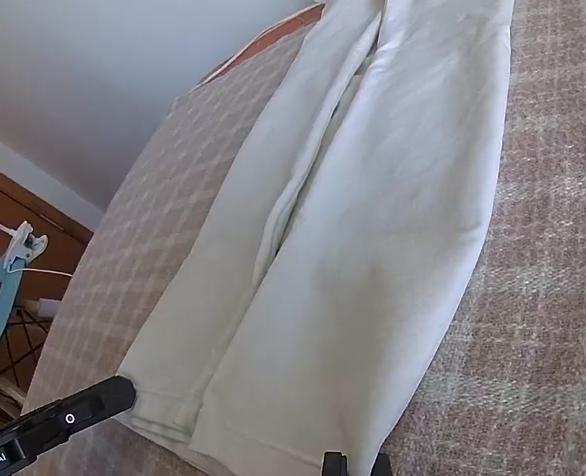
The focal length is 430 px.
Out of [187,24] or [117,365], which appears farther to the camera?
[187,24]

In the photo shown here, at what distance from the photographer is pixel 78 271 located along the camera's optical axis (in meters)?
0.541

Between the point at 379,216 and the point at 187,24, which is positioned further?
the point at 187,24

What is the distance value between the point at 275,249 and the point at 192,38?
2.312ft

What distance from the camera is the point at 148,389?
214 mm

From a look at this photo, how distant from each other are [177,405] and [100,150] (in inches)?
50.53

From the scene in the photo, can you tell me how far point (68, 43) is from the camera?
861mm

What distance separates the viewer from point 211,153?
0.383 m

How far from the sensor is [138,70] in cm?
88.9

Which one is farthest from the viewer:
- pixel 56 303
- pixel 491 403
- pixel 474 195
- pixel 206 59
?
pixel 56 303

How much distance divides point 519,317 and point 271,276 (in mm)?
110

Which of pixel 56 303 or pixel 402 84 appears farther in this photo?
pixel 56 303

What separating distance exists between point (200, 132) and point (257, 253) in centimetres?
28.1

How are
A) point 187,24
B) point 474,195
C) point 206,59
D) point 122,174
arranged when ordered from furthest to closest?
point 122,174 → point 206,59 → point 187,24 → point 474,195

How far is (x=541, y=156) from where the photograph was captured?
15.0 centimetres

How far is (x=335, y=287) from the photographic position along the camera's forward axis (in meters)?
0.170

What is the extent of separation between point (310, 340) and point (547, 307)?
88mm

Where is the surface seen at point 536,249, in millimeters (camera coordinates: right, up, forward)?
(81, 0, 130)

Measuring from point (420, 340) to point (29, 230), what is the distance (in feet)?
2.816

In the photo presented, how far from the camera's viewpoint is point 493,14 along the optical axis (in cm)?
21.5

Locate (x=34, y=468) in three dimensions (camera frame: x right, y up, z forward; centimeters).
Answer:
(-25.7, -19.5, 31.5)

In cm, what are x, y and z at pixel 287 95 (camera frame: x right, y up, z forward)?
(-0.7, 11.0, 31.9)

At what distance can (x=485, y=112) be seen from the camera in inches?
6.89
